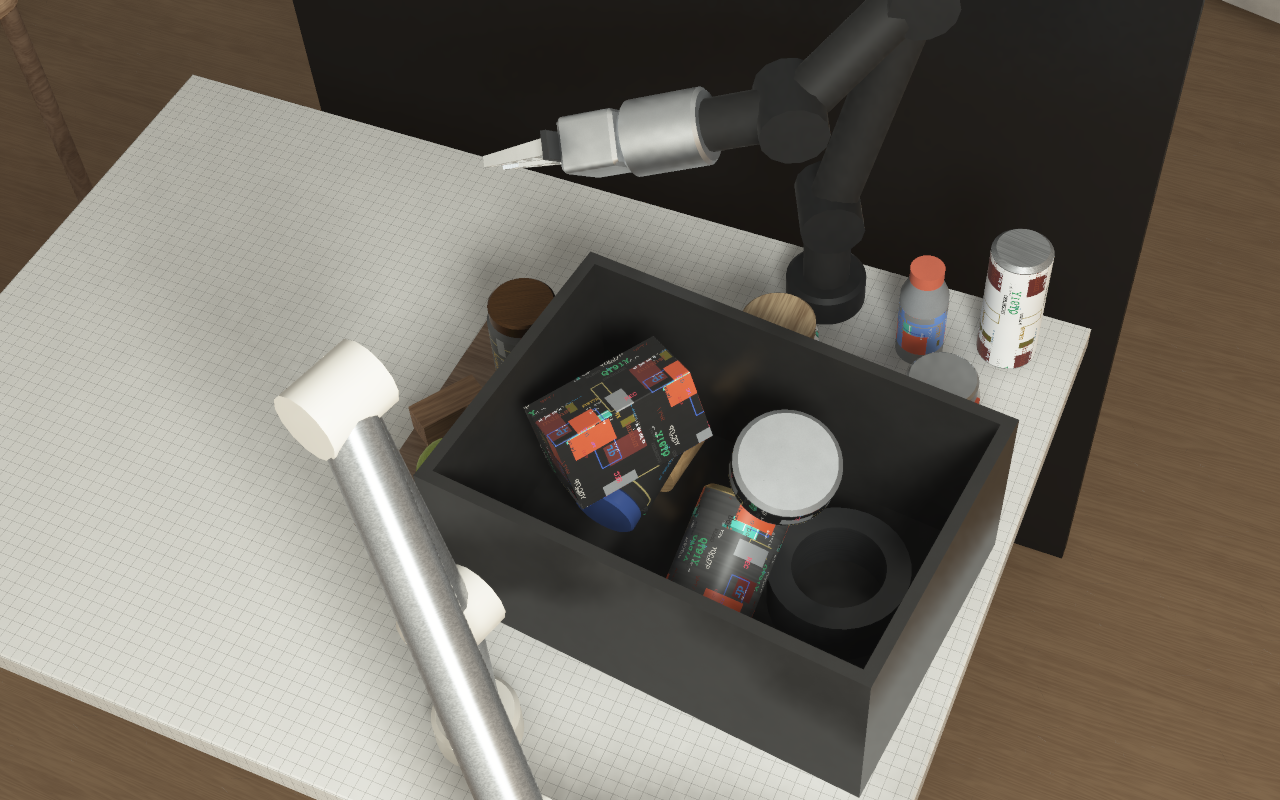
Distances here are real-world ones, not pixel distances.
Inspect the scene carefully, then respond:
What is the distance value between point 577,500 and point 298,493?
0.302 meters

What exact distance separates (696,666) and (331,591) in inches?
13.47

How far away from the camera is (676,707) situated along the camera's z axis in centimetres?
136.3

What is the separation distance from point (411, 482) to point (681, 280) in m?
0.568

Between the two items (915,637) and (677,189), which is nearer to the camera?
(915,637)

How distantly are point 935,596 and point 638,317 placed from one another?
35.7 centimetres

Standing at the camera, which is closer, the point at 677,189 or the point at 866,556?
the point at 866,556

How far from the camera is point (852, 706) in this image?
3.965ft

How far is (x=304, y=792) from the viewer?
136.2 centimetres

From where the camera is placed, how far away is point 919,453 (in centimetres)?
138.8

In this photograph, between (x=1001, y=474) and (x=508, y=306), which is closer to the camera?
(x=1001, y=474)

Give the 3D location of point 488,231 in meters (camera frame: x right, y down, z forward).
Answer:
(-0.149, -0.166, 1.700)

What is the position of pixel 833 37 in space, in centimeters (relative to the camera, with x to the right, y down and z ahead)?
(15.0, -28.1, 134.2)

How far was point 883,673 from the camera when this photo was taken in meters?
1.198

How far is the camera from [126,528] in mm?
1501

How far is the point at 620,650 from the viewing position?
4.397 feet

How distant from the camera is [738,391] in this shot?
1.457 metres

